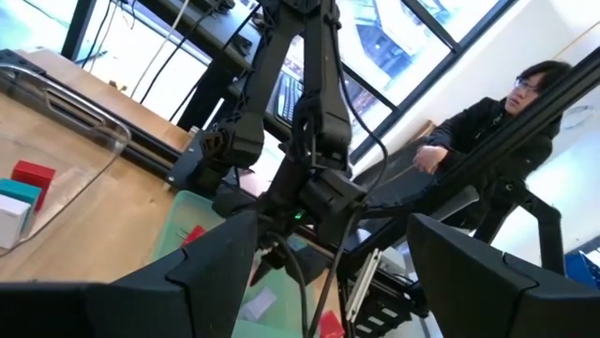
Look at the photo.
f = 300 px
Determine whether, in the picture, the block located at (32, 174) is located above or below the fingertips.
The block located at (32, 174) appears above the fingertips in the picture.
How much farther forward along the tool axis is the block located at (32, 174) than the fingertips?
Around 22 centimeters forward.
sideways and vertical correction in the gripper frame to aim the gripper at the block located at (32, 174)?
Move 32 centimeters to the left and 6 centimeters down.
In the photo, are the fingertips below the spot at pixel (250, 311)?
No.
